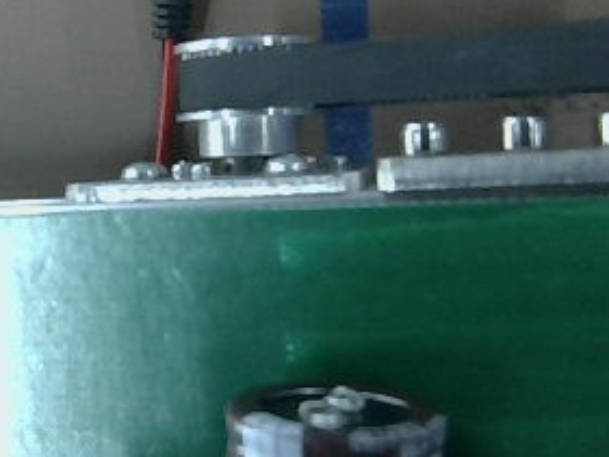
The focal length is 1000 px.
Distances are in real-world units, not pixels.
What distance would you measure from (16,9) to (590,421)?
0.154 m

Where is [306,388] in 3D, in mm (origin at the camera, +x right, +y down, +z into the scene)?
(0, 25, 155)

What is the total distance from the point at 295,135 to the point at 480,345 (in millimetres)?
54

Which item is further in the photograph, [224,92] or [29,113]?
[29,113]

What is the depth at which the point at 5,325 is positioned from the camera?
16.9 cm

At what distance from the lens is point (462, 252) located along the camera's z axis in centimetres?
15.6

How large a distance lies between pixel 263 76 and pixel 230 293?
4.2cm

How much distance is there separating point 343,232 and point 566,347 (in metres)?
0.037

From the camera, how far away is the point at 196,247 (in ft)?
0.534

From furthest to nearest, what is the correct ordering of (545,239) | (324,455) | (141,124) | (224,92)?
(141,124) → (224,92) → (545,239) → (324,455)

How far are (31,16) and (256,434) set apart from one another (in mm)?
134

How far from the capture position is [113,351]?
167 mm

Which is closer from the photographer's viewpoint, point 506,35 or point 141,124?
point 506,35

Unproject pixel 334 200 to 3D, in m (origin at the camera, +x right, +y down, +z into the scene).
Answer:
(0.005, -0.004, 0.159)

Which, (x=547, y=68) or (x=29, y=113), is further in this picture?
(x=29, y=113)

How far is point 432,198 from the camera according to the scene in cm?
15.6

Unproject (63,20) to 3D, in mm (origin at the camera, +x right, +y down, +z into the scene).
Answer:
(-55, -48, 228)

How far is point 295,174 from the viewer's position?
0.527 feet

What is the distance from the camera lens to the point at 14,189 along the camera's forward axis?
0.233m

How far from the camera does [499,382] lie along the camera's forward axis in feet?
0.516

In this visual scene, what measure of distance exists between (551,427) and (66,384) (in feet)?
0.259

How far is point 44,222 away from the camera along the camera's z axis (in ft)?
0.547

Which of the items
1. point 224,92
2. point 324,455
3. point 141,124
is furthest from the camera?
point 141,124
